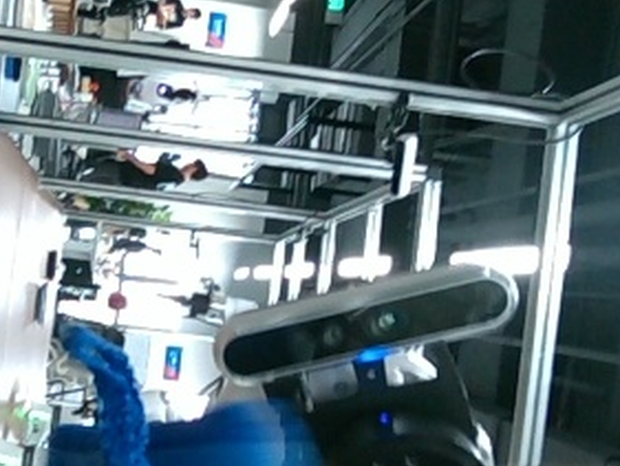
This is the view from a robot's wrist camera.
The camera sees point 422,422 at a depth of 12 inches.
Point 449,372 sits 13 inches from the camera.
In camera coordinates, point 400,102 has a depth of 60 inches.
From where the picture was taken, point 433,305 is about 12 inches away.
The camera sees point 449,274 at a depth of 12 inches.
